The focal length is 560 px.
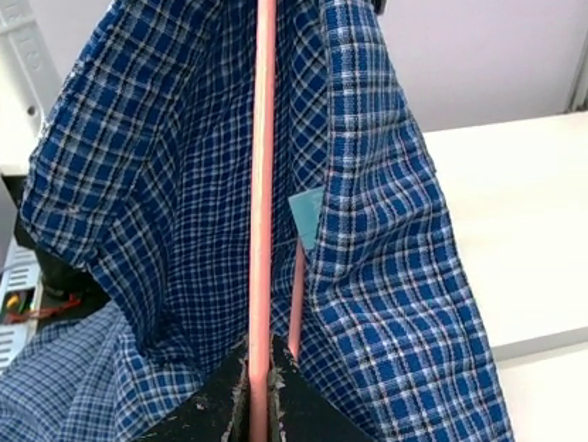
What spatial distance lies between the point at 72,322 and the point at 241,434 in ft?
1.477

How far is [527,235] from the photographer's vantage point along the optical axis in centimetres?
61.5

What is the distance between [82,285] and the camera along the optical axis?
0.521 m

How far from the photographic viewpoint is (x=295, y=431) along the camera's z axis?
3.29 inches

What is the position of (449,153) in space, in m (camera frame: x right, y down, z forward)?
(0.211, -0.090, 0.772)

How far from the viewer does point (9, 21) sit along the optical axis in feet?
1.311

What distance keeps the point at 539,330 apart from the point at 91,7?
0.616m

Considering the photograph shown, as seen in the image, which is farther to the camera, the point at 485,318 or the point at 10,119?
the point at 485,318

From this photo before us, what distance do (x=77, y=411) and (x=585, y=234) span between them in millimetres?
543

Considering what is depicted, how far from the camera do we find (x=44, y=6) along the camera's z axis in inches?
26.55

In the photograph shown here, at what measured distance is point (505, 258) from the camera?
1.909 ft

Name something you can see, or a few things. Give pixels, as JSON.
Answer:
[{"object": "hanger wire", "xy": [264, 140]}, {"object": "hanging shirt", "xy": [174, 169]}]

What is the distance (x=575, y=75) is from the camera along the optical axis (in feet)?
3.013

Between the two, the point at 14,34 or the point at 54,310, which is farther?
the point at 54,310

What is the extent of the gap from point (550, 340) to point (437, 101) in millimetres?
501

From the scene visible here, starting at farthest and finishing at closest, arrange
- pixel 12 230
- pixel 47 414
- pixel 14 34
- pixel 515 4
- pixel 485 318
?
1. pixel 515 4
2. pixel 12 230
3. pixel 485 318
4. pixel 14 34
5. pixel 47 414

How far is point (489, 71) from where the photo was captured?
87.6cm

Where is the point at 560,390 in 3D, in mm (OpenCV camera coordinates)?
(214, 136, 441)
